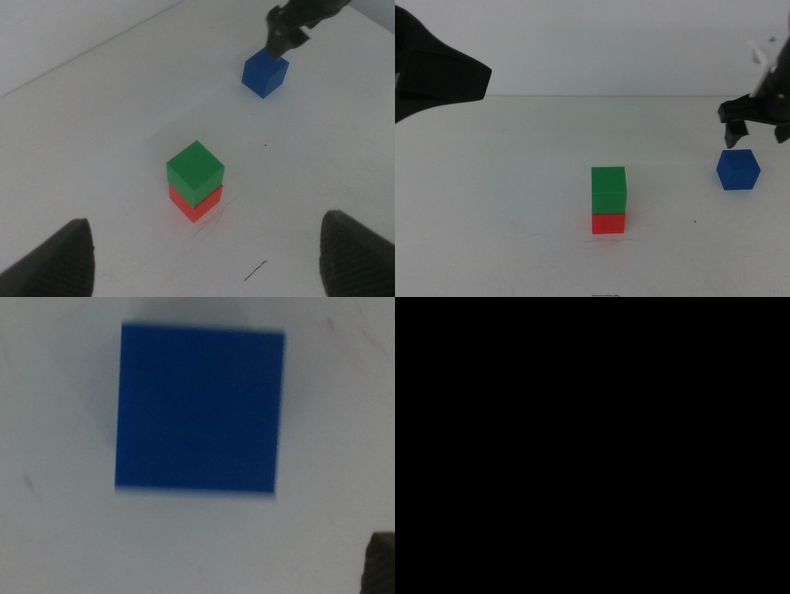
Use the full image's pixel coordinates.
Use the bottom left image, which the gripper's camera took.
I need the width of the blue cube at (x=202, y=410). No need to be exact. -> 50 millimeters.
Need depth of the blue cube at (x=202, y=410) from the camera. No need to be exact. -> 186 millimeters.
